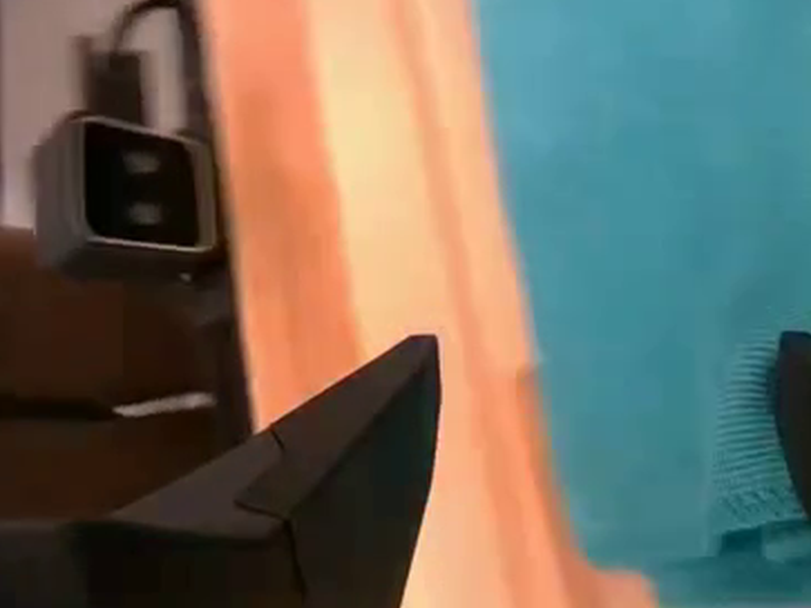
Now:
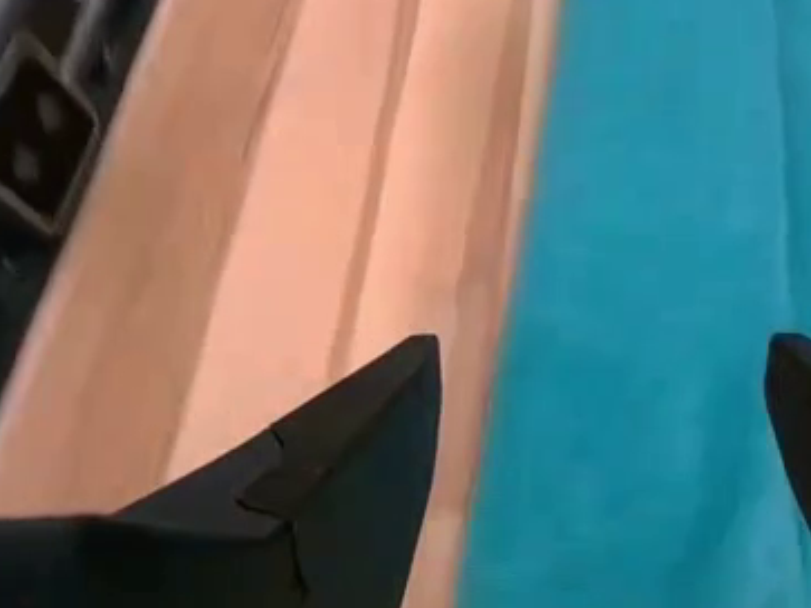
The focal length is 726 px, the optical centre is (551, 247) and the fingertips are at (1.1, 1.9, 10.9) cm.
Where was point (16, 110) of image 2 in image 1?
[109, 175]
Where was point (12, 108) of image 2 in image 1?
[100, 176]
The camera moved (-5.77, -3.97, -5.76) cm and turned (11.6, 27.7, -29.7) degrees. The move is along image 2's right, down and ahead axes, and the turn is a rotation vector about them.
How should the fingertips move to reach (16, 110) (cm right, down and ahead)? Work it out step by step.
Match in image 1: (109, 175)
Lens distortion: small
Corrected for the turn = (109, 175) rotated by (-11.6, -27.7, 29.7) degrees = (-450, -122)
Shift in x = -450 − 16 = -466 px
Pixels from centre = -450 − 551 = -1001 px
Depth = (focal length × move right − pixels from centre × move ahead) / shift = (726 × (-5.77) − (-1001) × (-5.76)) / (-466) = (-4189.02 − 5765.76) / (-466) = -9954.78 / (-466) = 21.4 cm
Right of the camera ≈ -16.0 cm
Down from the camera ≈ -4.1 cm
From the fingertips = (right, down, depth) − fingertips = (-16.0, -4.1, 21.4) − (1.1, 1.9, 10.9) = (-17.1, -6.0, 10.5) cm
Would closing now pinch that exact spot? no
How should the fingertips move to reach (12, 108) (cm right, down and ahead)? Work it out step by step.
Match in image 1: (100, 176)
Lens distortion: small
Corrected for the turn = (100, 176) rotated by (-11.6, -27.7, 29.7) degrees = (-469, -131)
Shift in x = -469 − 12 = -481 px
Pixels from centre = -469 − 551 = -1020 px
Depth = (focal length × move right − pixels from centre × move ahead) / shift = (726 × (-5.77) − (-1020) × (-5.76)) / (-481) = (-4189.02 − 5875.2) / (-481) = -10064.22 / (-481) = 20.9 cm
Right of the camera ≈ -15.7 cm
Down from the camera ≈ -4.1 cm
From the fingertips = (right, down, depth) − fingertips = (-15.7, -4.1, 20.9) − (1.1, 1.9, 10.9) = (-16.8, -6.0, 10.0) cm
Would closing now pinch that exact spot? no
